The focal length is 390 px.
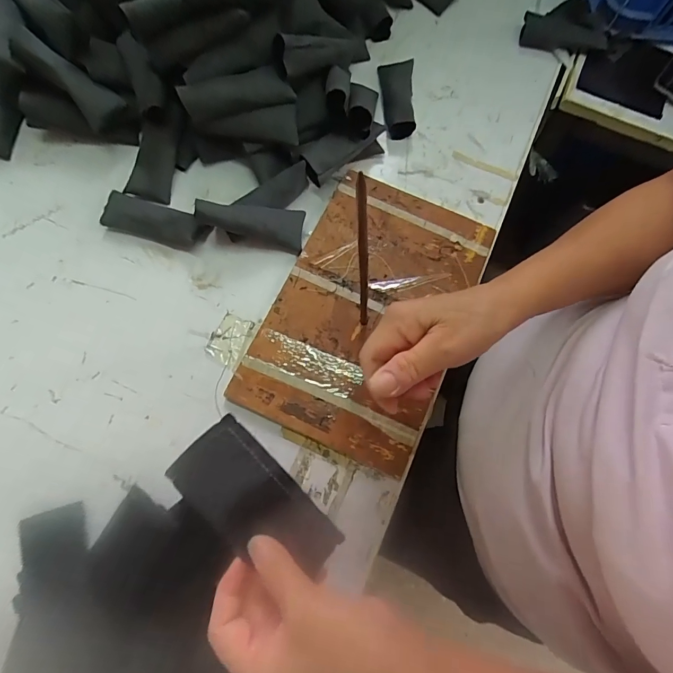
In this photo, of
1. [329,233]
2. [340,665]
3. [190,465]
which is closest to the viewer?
[340,665]

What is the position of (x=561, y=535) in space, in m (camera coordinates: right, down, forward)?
(0.161, 0.139, 0.278)

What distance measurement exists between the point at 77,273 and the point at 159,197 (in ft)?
0.371

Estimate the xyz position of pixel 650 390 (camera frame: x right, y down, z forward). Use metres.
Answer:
(0.177, 0.029, 0.210)

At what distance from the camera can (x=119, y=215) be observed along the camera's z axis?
0.420 meters

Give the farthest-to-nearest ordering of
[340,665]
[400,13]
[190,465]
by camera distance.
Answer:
[400,13], [190,465], [340,665]

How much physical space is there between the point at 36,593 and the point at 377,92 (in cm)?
58.4

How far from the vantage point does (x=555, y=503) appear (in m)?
0.284

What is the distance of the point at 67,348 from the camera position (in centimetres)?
40.3

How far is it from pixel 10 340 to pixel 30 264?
0.256ft

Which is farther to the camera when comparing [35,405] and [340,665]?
[35,405]

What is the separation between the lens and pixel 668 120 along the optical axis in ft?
1.385

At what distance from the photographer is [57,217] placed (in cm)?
43.6

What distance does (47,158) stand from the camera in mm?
453

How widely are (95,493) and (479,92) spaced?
0.584 meters

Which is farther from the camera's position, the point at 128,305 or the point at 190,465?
the point at 128,305

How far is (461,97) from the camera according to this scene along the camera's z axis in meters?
0.450

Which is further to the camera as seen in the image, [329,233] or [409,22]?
[409,22]

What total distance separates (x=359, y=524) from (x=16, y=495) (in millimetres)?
295

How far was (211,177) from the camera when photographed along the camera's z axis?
0.435 meters

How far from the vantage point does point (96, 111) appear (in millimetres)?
423

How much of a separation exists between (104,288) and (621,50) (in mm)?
669

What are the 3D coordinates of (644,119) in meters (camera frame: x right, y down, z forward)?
(0.376, -0.264, 0.432)
